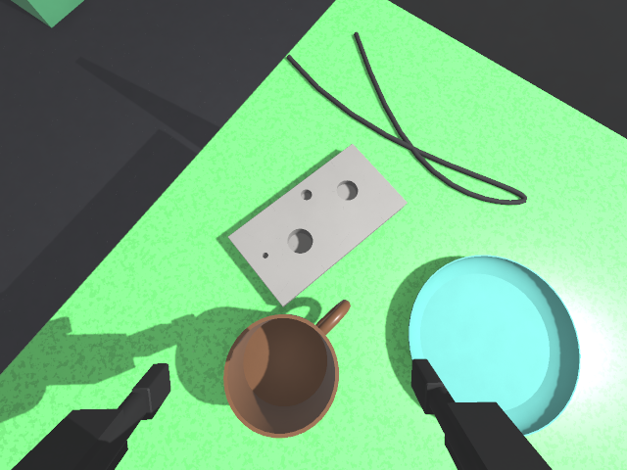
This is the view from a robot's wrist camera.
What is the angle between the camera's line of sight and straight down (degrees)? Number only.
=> 14
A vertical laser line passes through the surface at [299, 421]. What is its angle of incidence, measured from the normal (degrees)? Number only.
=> 90
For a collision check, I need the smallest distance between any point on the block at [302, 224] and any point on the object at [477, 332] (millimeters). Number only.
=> 73
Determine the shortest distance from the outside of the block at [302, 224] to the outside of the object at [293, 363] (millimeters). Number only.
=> 7
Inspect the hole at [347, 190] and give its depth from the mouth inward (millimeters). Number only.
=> 10
